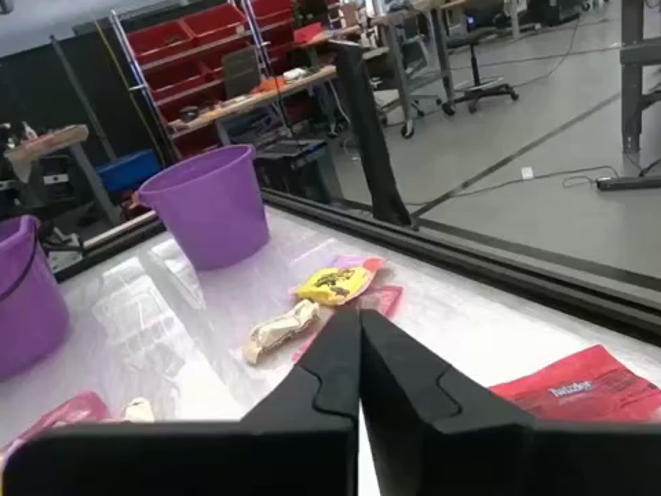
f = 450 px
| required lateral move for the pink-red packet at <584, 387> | Right |
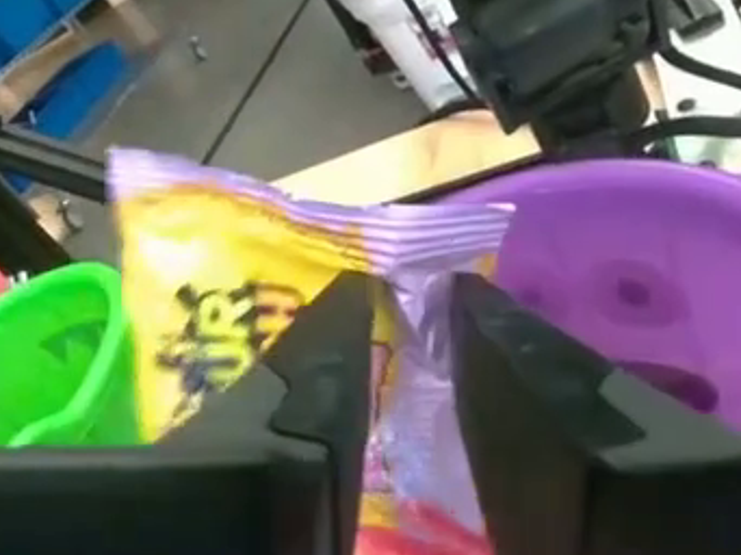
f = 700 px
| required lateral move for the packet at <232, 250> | Left |
